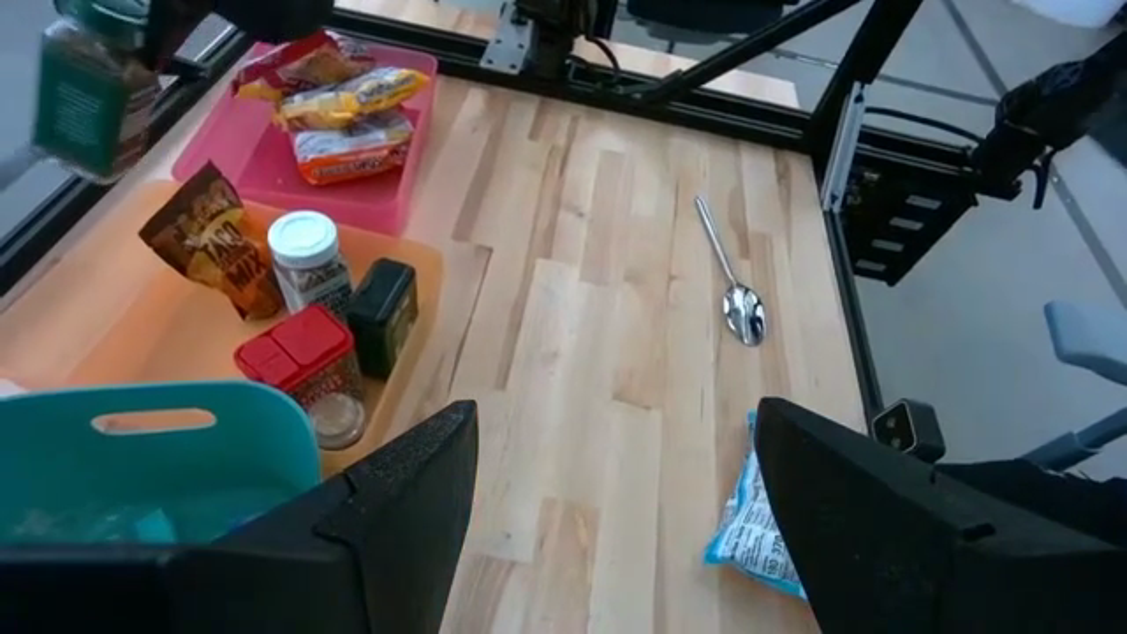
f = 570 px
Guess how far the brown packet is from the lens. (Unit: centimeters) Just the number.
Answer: 41.5
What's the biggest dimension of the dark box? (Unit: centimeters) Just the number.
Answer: 7.9
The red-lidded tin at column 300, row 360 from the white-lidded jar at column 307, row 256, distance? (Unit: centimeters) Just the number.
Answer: 7.2
